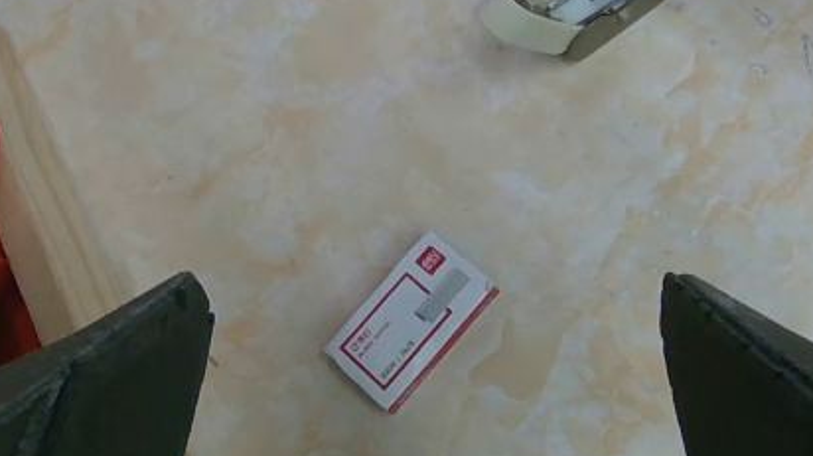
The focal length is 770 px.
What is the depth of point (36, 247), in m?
0.31
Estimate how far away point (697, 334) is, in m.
0.13
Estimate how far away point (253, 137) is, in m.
0.37
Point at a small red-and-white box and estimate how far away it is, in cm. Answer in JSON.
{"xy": [423, 308], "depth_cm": 32.1}
